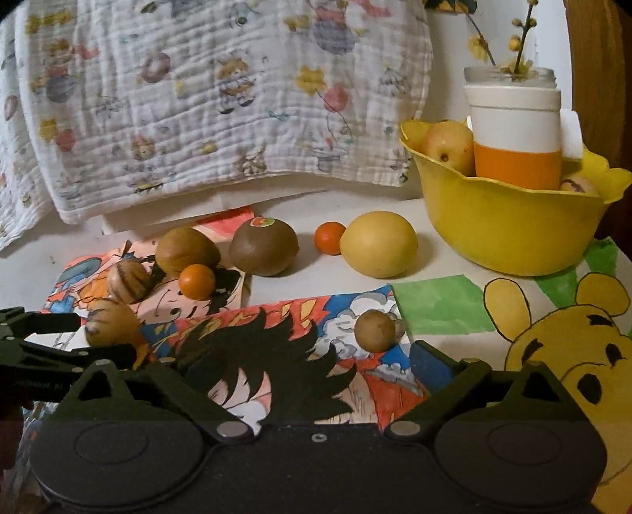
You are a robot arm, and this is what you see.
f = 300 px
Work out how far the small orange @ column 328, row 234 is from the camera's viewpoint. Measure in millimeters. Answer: I'd say 278 mm.
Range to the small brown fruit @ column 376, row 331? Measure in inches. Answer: 7.1 in from the camera.
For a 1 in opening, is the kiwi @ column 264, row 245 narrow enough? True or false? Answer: False.
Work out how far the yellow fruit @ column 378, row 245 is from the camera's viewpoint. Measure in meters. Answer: It's 0.224 m away.
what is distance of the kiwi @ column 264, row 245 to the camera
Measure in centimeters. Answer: Around 25.6 cm.
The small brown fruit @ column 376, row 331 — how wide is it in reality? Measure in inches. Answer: My estimate is 1.1 in.
